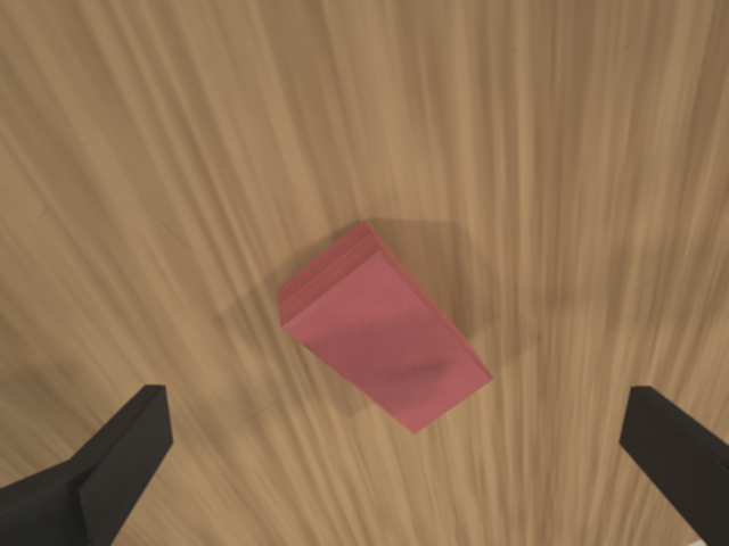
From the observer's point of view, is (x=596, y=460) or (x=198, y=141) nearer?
(x=198, y=141)

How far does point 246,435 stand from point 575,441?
0.16 m

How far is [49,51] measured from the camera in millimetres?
90

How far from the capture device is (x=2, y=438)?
0.443ft

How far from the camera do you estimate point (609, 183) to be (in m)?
0.14

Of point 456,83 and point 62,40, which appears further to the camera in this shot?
point 456,83

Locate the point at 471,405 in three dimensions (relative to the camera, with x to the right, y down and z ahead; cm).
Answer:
(4.5, 5.6, 18.1)

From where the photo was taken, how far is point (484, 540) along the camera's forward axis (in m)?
0.24

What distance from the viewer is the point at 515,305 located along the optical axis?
0.519 feet

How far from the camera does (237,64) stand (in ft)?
0.33

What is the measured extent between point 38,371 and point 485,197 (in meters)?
0.14

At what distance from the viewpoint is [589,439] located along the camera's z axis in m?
0.22

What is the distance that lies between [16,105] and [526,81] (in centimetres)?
12.2

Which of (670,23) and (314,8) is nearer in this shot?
(314,8)

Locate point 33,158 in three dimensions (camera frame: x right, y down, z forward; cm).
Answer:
(-7.6, -2.6, 9.9)

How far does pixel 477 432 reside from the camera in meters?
0.19

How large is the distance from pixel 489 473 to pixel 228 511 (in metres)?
0.12
